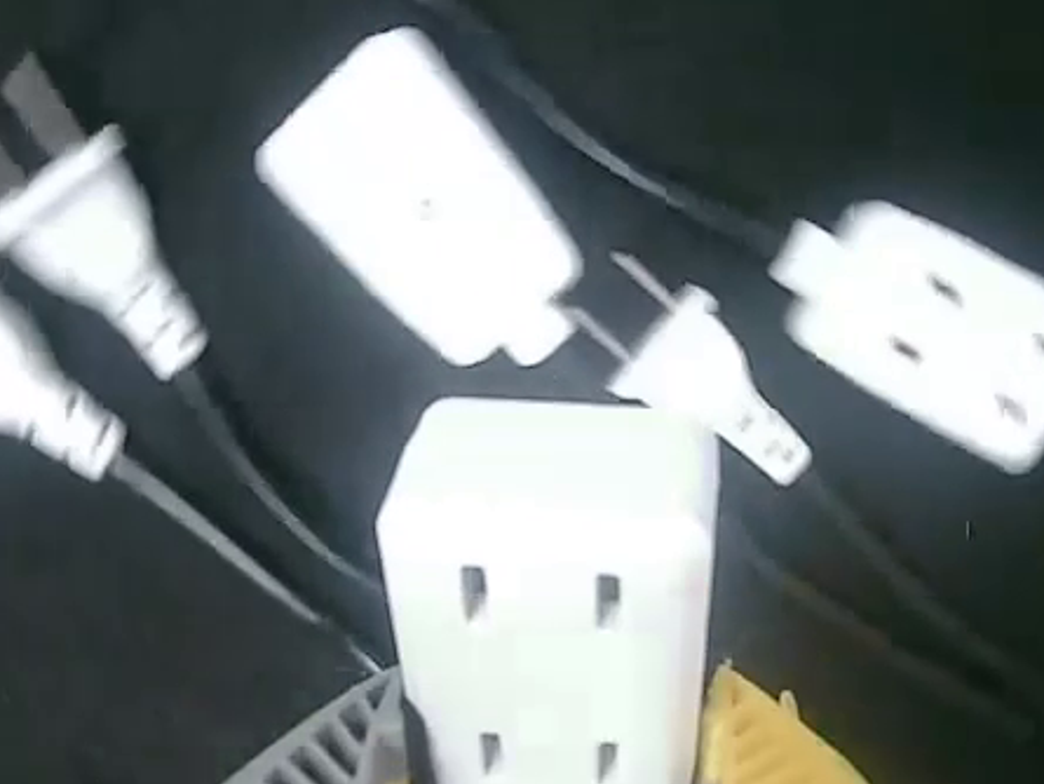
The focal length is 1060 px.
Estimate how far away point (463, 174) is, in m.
0.17
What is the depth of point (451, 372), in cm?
19.3
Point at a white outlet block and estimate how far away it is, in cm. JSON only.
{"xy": [547, 641], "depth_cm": 11.3}
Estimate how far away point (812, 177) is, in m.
0.18
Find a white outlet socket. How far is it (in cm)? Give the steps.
Position in the image: (946, 336)
Opposite edges: (890, 405), (977, 244)
Apparent size = √((977 - 890)² + (405 - 244)²) = 183 px
Actual size ≈ 3.0 cm
Distance from the camera = focal length × actual size / apparent size = 1060 × 3.0 / 183 = 17.4 cm
